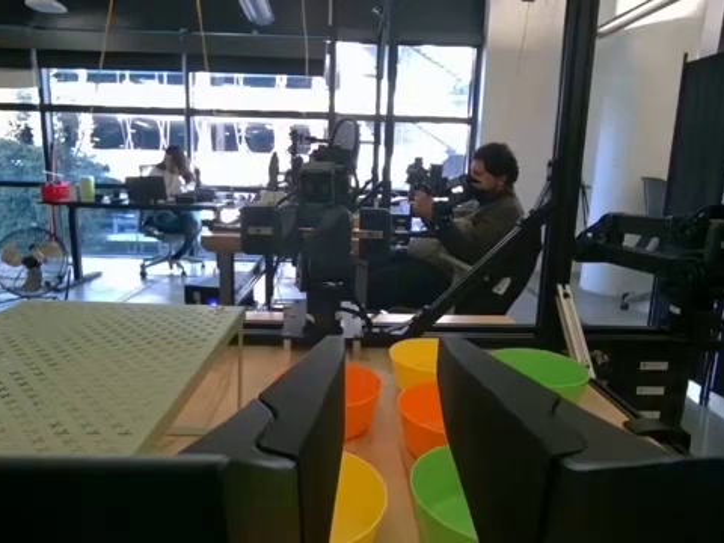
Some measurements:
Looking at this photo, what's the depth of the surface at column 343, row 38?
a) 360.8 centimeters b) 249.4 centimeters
a
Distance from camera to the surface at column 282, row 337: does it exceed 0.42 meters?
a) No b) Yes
b
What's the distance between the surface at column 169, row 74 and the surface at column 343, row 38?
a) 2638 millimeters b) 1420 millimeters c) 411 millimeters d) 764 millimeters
b
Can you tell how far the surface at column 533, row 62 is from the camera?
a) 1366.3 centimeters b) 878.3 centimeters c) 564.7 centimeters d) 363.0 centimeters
d
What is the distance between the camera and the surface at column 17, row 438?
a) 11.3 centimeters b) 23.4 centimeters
b
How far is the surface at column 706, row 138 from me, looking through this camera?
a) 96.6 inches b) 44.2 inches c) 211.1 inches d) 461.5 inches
a
